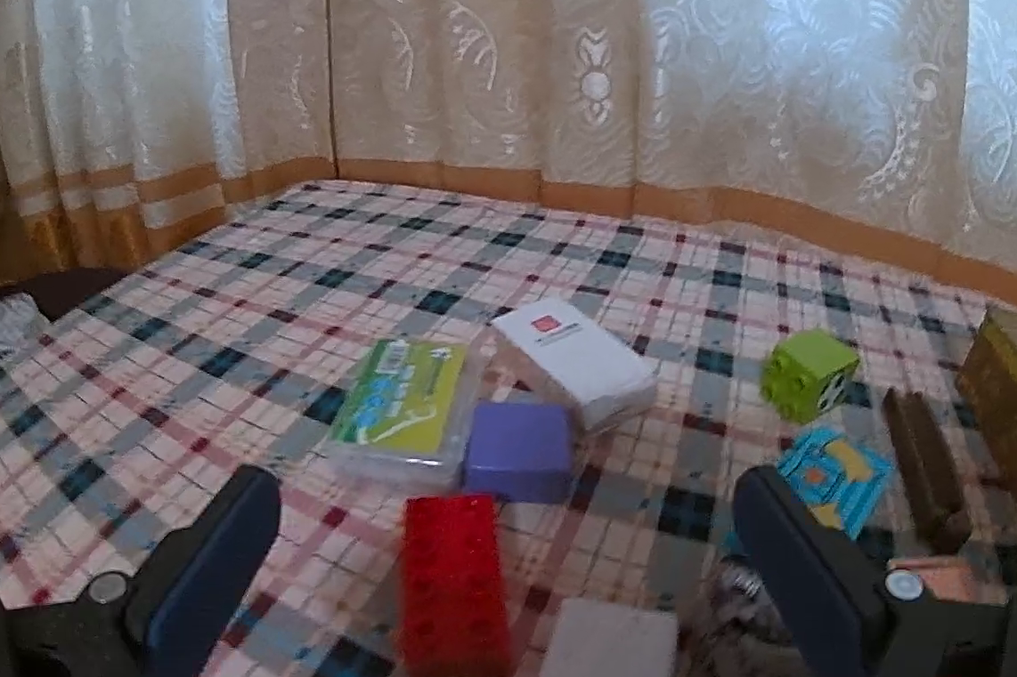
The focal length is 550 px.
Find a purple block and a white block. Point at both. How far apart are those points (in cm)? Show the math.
Purple block: pixel (517, 451), depth ≈ 20.2 cm
White block: pixel (606, 676), depth ≈ 12.2 cm
Offset in the image plane ≈ 5.1 cm
Depth offset = 20.2 − 12.2 = 8.0 cm
Straight-line distance = √(offset in the image plane² + depth offset²) = √(5.1² + 8.0²) = 9.5 cm
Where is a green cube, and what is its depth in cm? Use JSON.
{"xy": [809, 371], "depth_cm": 22.3}
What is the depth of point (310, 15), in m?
0.458
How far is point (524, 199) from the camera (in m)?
0.489
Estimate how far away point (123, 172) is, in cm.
65.3
